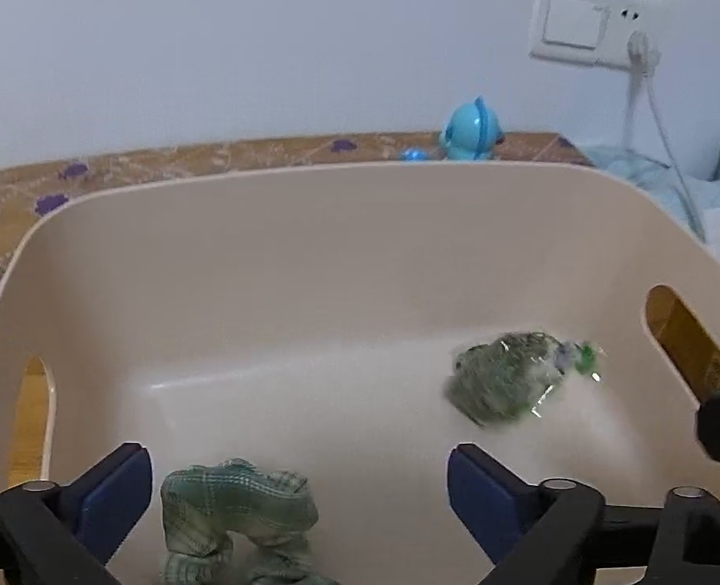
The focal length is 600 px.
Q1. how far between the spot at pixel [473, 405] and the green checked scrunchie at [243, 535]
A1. Approx. 0.144m

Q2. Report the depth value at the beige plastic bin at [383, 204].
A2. Approx. 0.284m

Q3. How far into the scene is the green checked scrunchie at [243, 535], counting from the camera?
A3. Approx. 0.218m

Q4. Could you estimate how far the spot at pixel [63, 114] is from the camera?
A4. Approx. 0.478m

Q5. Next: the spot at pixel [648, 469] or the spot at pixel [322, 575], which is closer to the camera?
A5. The spot at pixel [322, 575]

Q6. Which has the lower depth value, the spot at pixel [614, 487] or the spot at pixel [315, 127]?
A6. The spot at pixel [614, 487]

